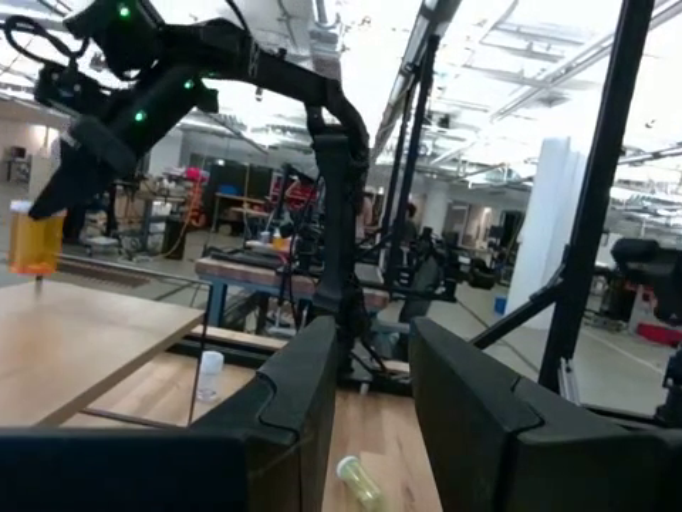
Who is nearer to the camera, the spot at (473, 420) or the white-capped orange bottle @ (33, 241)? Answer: The spot at (473, 420) is in front.
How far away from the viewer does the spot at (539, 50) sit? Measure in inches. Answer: Around 153.3 inches.
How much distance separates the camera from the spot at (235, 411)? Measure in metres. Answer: Around 0.062 metres.
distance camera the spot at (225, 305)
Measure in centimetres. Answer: The camera is 190.4 centimetres from the spot at (225, 305).
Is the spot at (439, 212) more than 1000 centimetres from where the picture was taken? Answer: No
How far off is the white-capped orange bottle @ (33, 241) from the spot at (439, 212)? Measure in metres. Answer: It's about 4.604 metres.
